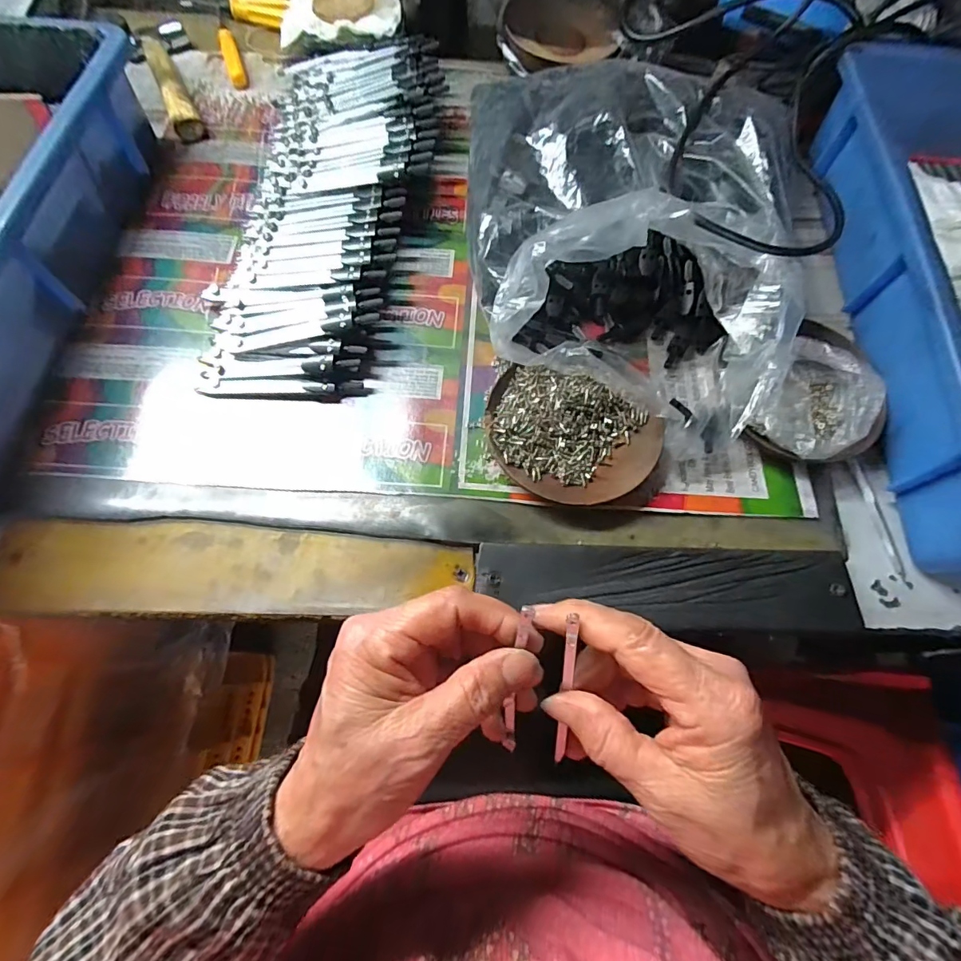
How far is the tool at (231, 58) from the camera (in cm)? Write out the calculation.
Opposite edges: (222, 26), (242, 90)
Actual size across the view ~ 6.5 cm
Size in pixels = sqrt((242 - 222)**2 + (90 - 26)**2) = 67 px
Focal length ~ 470 px
Depth = focal length * actual size / size in pixels = 470 * 6.5 / 67 = 45.6 cm
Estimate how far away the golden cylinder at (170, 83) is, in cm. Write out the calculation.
Opposite edges: (144, 36), (196, 142)
Actual size across the view ~ 11.1 cm
Size in pixels = sqrt((196 - 144)**2 + (142 - 36)**2) = 118 px
Depth = focal length * actual size / size in pixels = 470 * 11.1 / 118 = 44.2 cm
